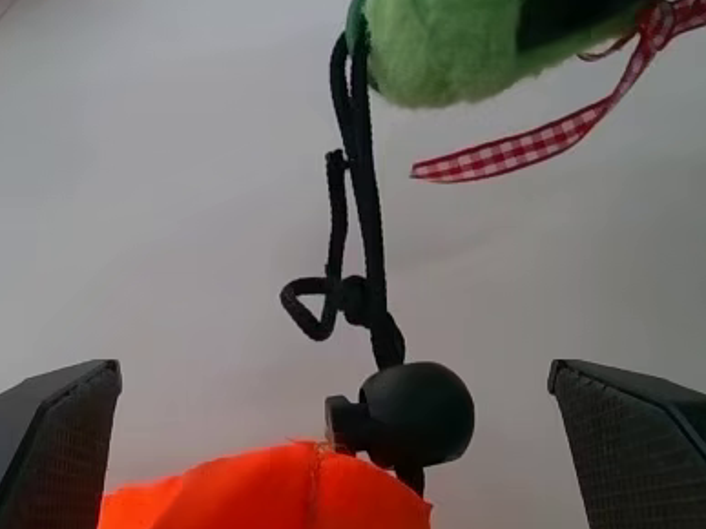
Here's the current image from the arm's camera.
**Question:** Please tell me the depth of point (176,502) as seen from the camera. Tell me briefly.
**Answer:** Maybe 9.7 centimetres.

**Question:** More than 17 centimetres between the camera and point (550,8)? Reply YES or NO.
**Answer:** NO

**Question:** Which of the two, point (559,13) or point (400,422), is further from the camera? Answer in a sentence.
**Answer:** Point (559,13) is further.

